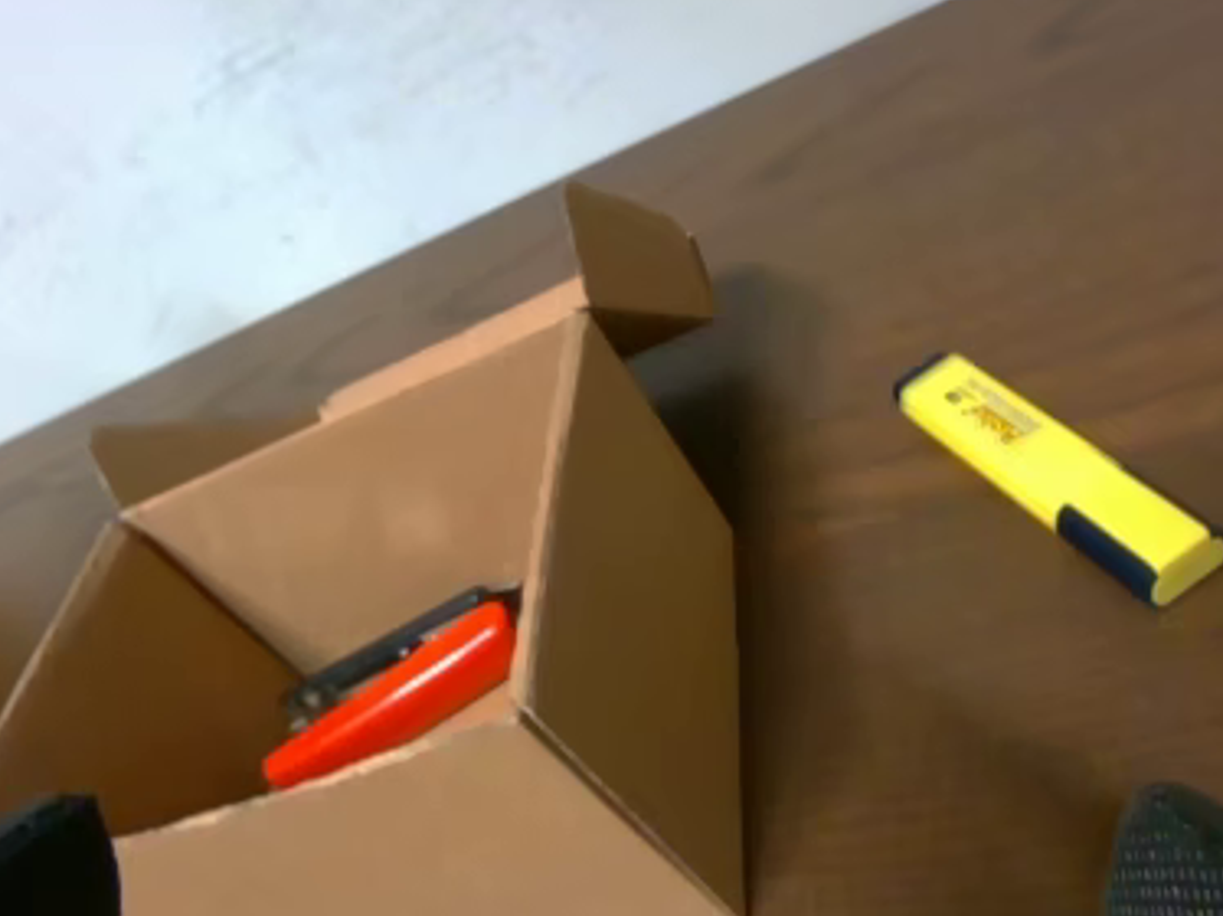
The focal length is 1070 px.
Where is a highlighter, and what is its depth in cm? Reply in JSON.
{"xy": [1064, 482], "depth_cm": 27.6}
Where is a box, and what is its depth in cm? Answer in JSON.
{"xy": [642, 682], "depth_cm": 24.7}
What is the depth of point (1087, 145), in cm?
39.6
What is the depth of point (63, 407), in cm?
84.6
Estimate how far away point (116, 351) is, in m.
0.80
